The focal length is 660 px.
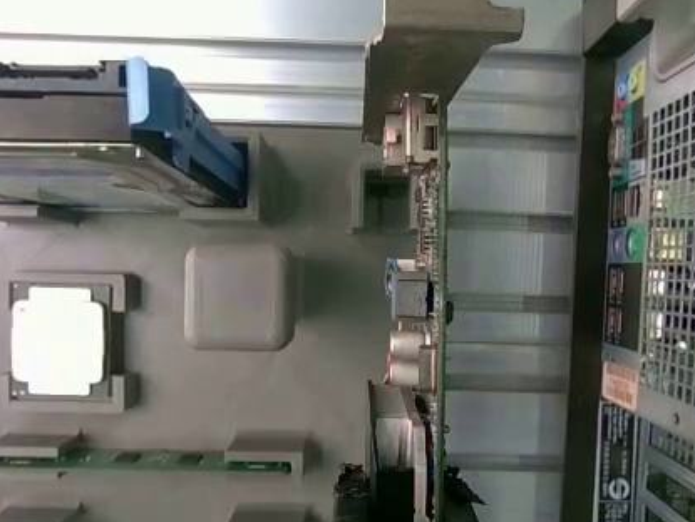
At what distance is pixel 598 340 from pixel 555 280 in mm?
37

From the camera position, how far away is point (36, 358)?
304 millimetres

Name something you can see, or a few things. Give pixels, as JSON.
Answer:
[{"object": "upright gpu", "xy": [414, 338]}]

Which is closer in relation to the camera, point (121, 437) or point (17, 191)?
point (17, 191)

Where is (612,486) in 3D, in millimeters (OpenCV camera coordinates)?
(126, 107, 302)

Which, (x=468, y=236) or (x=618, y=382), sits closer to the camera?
(x=618, y=382)

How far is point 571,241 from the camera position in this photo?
1.060 feet

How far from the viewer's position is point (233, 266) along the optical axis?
0.179m

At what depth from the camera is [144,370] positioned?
32.0 cm

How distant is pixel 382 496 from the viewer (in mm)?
129

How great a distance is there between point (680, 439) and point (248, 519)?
0.634ft

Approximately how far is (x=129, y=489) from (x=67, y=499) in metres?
0.030

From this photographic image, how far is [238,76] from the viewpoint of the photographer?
1.078 ft

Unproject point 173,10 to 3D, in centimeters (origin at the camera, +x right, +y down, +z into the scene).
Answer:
(-8.5, -12.2, 33.0)

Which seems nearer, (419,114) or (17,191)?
(419,114)

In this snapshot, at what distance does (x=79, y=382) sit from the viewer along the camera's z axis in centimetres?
30.5

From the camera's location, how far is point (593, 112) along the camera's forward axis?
30.5 centimetres

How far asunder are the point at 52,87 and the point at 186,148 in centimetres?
4.2
